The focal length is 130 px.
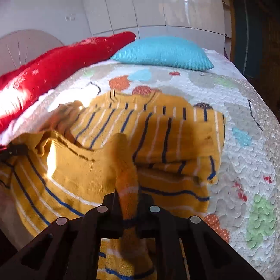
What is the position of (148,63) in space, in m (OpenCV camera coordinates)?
(0.044, -0.325, 0.495)

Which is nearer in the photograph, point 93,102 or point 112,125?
point 112,125

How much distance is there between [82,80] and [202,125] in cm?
50.1

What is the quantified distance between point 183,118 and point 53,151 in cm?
24.1

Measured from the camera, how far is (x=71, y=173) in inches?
7.10

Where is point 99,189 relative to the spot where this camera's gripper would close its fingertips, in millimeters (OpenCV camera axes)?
(-38, 18, 28)

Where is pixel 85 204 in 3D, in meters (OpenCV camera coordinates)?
(-0.071, 0.085, 0.148)

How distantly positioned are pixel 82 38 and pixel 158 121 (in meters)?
2.280

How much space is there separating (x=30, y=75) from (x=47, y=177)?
1.764 ft

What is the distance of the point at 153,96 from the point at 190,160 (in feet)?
0.614

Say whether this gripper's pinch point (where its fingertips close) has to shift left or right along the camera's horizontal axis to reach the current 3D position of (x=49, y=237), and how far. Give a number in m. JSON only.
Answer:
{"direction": "left", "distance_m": 0.033}

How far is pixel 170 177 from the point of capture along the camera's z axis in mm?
166

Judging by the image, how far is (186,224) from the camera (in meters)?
0.065

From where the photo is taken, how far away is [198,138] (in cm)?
19.0

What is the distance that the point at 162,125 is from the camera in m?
0.216

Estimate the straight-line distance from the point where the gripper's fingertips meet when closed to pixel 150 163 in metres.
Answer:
0.060

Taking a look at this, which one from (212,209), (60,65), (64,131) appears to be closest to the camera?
(212,209)

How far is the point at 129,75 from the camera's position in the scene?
17.89 inches

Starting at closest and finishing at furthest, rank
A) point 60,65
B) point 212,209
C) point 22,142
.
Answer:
point 212,209
point 22,142
point 60,65

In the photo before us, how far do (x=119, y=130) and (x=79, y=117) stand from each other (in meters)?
0.113

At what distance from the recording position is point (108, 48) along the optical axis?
712 millimetres

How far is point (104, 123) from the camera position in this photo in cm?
24.7

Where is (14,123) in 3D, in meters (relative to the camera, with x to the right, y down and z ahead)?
(-0.533, -0.084, 0.377)

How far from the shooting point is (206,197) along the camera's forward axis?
145 millimetres

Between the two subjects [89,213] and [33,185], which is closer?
[89,213]

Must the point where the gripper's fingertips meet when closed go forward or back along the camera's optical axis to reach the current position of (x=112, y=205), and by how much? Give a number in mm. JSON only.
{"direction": "back", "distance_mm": 47}

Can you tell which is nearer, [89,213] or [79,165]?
[89,213]
